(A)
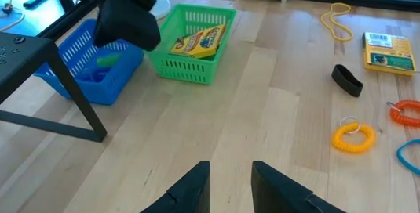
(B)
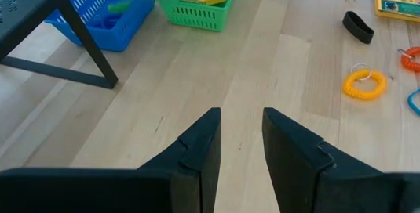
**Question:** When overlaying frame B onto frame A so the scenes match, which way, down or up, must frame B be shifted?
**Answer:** down

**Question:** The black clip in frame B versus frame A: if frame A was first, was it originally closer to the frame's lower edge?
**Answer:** yes

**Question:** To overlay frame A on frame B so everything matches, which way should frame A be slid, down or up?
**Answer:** up

